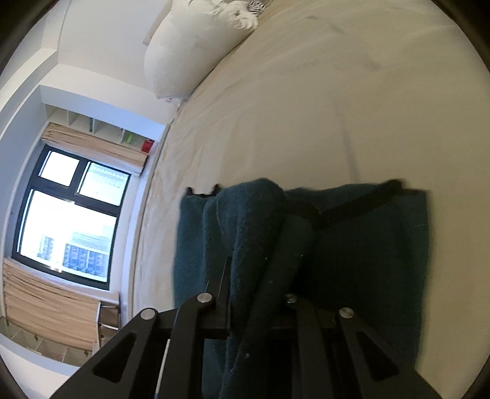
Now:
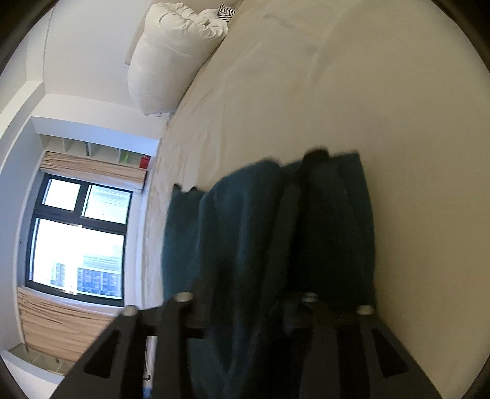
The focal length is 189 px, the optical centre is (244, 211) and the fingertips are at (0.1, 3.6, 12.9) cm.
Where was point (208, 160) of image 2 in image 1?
[237, 152]
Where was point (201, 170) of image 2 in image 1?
[226, 163]
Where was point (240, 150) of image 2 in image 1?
[280, 151]
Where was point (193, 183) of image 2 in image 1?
[213, 176]
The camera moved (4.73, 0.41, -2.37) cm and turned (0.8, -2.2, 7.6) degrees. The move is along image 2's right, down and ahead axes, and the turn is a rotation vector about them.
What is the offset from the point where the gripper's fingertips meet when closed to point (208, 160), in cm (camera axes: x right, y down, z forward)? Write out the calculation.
Match in image 1: (237, 152)
Lens distortion: small
Corrected for the turn = (237, 152) rotated by (-0.8, 2.2, -7.6) degrees = (237, 156)
Disparity in x = 237 − 208 = 29 px
Pixels from centre = 237 − 244 = -7 px
Depth = (focal length × move right − pixels from centre × move ahead) ÷ disparity = (189 × 4.73 − (-7) × (-2.37)) ÷ 29 = (893.97 − 16.59) ÷ 29 = 877.38 ÷ 29 = 30.3 cm
Right of the camera ≈ -6.1 cm
Down from the camera ≈ -8.6 cm
From the fingertips = (right, down, depth) − fingertips = (-6.1, -8.6, 30.3) − (0.1, 3.6, 12.9) = (-6.2, -12.2, 17.4) cm
Between the fingers? no
